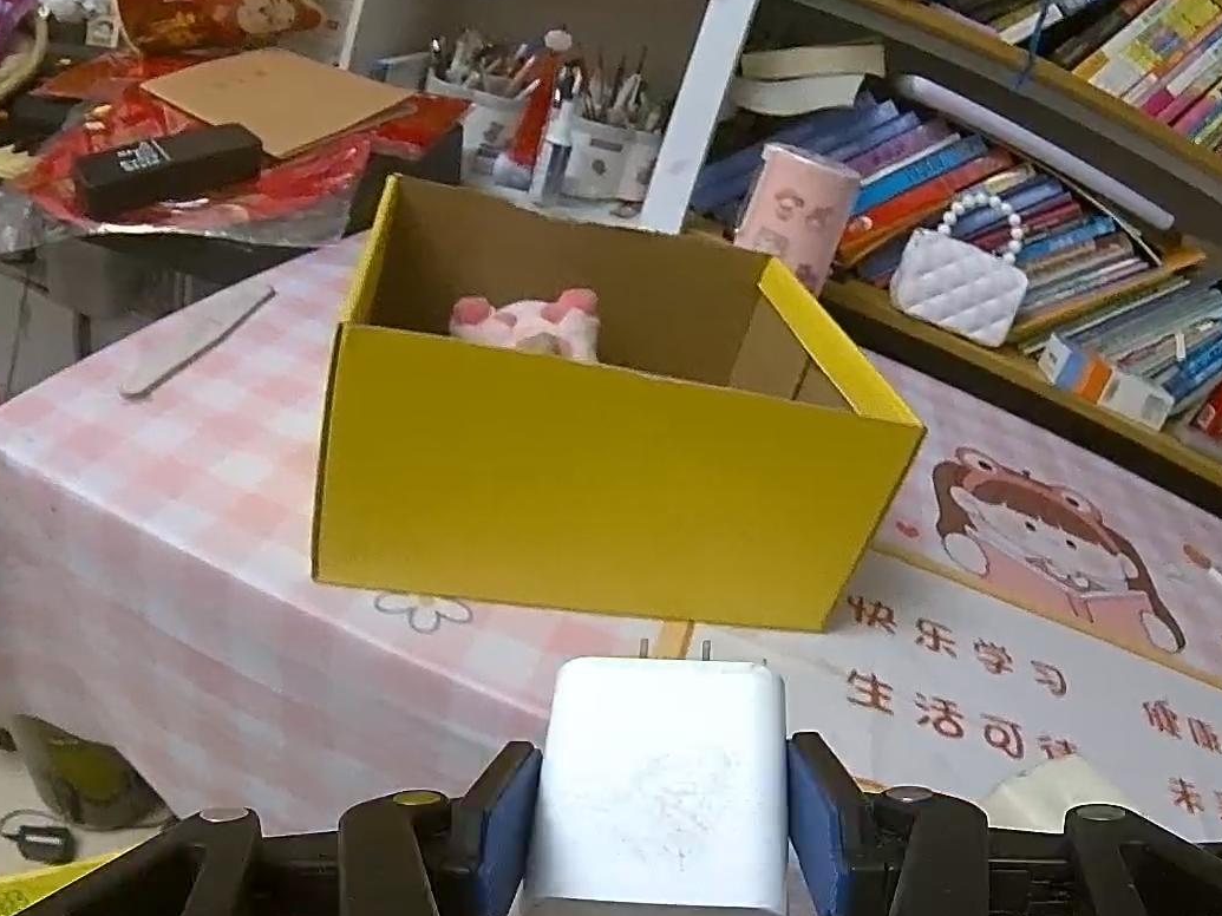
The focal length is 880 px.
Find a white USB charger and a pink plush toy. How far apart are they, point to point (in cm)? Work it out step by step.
White USB charger: at (661, 791), depth ≈ 13.3 cm
Pink plush toy: at (528, 324), depth ≈ 45.4 cm
Offset across the image ≈ 17.2 cm
Depth offset = 45.4 − 13.3 = 32.1 cm
Distance = √(offset across the image² + depth offset²) = √(17.2² + 32.1²) = 36.4 cm
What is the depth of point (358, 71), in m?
0.869
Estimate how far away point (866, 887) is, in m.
0.101
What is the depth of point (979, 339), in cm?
82.8
